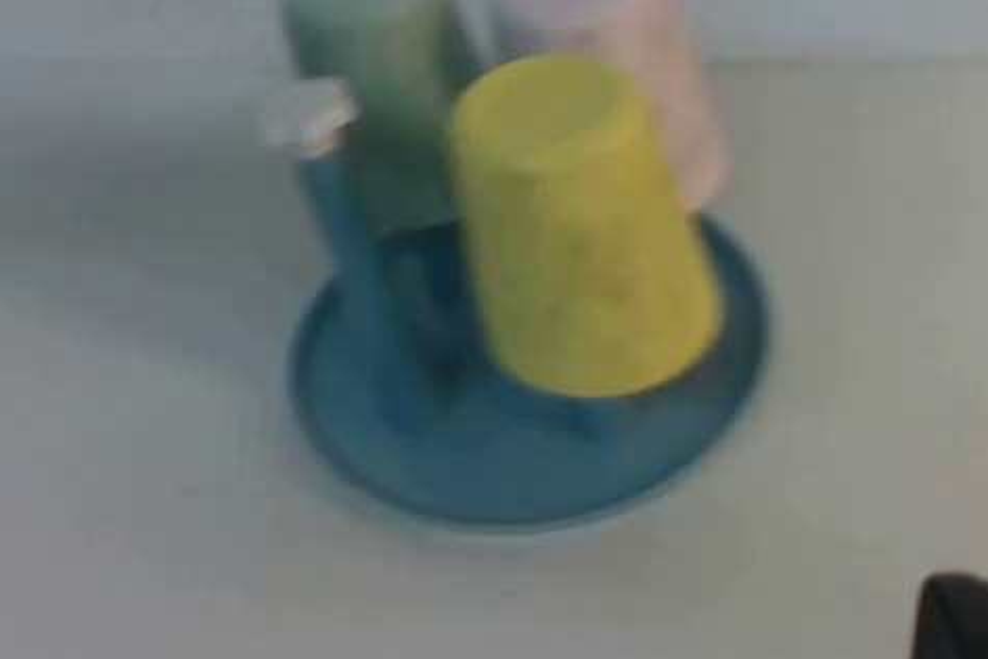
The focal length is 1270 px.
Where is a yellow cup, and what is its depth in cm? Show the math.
Location: (591, 270)
Edges: (530, 59), (625, 393)
Size in the image = sqrt((625 - 530)^2 + (393 - 59)^2) = 347 px
True size ≈ 10.1 cm
Distance = focal length * true size / size in the image = 1270 * 10.1 / 347 = 37.0 cm
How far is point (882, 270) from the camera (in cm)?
46.7
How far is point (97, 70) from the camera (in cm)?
69.4
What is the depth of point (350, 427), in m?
0.459
